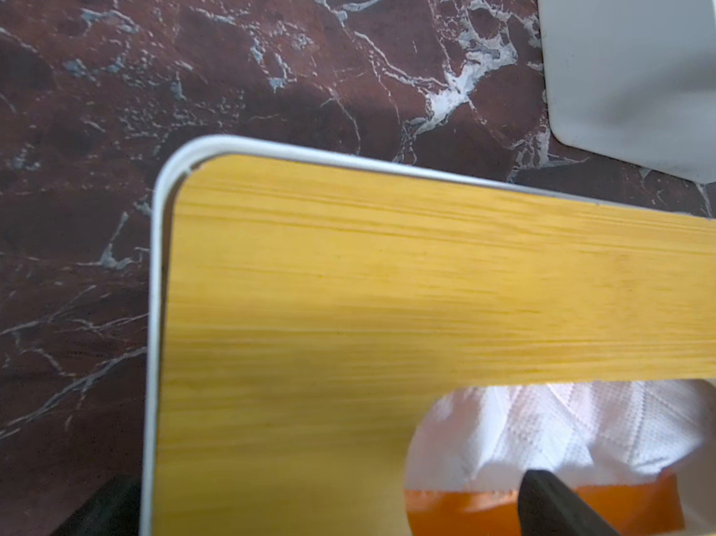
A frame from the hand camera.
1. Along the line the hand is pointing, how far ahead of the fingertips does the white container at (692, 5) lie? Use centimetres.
Roughly 17.7 centimetres.
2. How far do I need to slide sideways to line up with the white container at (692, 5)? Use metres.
Right 0.181 metres.
